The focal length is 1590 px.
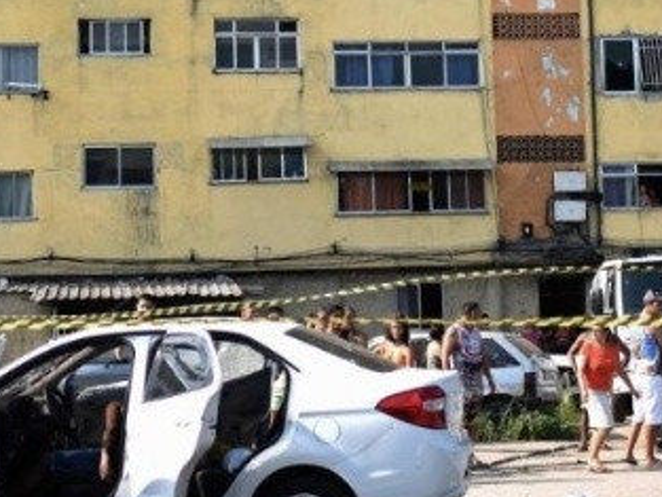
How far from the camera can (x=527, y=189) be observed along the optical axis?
130ft

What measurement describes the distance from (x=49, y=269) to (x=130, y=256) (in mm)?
1932

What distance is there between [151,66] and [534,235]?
33.9ft

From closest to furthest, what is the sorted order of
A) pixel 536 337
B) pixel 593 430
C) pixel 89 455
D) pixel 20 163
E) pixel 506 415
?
pixel 89 455
pixel 593 430
pixel 506 415
pixel 536 337
pixel 20 163

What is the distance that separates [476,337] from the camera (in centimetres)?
1807

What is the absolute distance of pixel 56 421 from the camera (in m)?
10.4

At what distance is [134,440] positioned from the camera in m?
9.82

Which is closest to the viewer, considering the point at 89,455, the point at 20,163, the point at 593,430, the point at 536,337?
the point at 89,455

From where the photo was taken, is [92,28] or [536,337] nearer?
[536,337]

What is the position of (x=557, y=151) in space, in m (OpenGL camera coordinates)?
(5.67, 2.44, -39.84)

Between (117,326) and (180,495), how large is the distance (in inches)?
47.9

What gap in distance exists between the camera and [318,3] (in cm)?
3945

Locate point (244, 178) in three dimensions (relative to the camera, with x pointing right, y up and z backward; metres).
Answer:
(-2.12, 1.71, -38.87)

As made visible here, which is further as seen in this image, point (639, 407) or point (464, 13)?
point (464, 13)

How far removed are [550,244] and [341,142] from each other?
573cm

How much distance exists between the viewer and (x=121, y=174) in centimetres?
3870

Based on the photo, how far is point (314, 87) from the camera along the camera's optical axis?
3922 cm

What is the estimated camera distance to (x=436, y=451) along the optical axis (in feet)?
33.1

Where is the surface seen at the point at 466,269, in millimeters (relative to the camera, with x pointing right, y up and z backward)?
(3318, -513, -39119)

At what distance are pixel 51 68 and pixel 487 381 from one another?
72.7 feet

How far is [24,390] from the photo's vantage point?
10.3 meters

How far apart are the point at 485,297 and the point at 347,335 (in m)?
22.1

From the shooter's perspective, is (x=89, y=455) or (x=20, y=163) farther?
(x=20, y=163)
